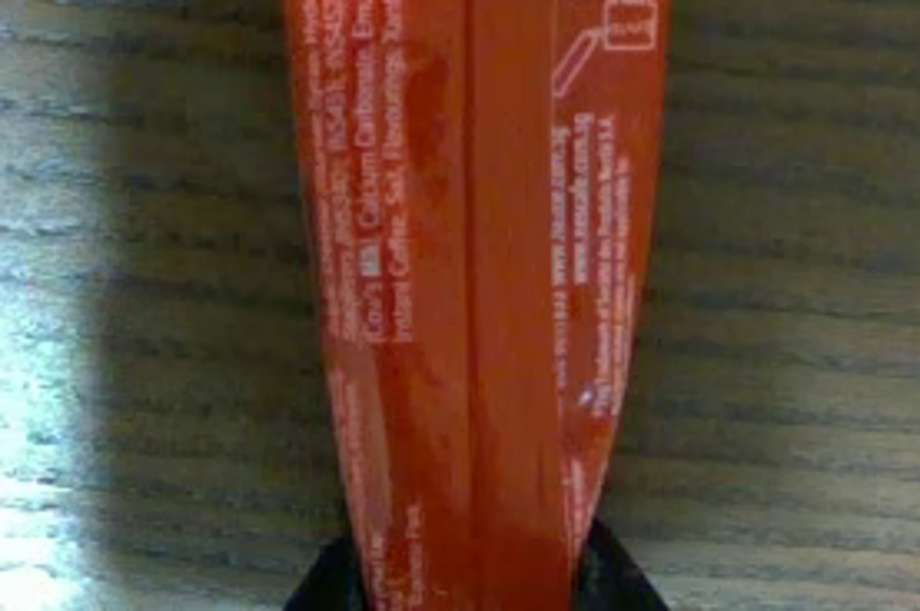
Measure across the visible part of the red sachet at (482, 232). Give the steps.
Physical size ≈ 2.5 cm
Opposite edges: (313, 232), (645, 232)
Size in the image = 645 - 313 = 332 px
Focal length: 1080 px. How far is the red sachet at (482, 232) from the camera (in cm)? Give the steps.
Depth = focal length × physical size / size in the image = 1080 × 2.5 / 332 = 8.1 cm
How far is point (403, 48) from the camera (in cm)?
7.4
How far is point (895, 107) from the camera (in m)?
0.089
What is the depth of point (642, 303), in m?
0.092
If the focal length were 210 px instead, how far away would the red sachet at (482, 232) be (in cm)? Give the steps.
Depth = focal length × physical size / size in the image = 210 × 2.5 / 332 = 1.6 cm
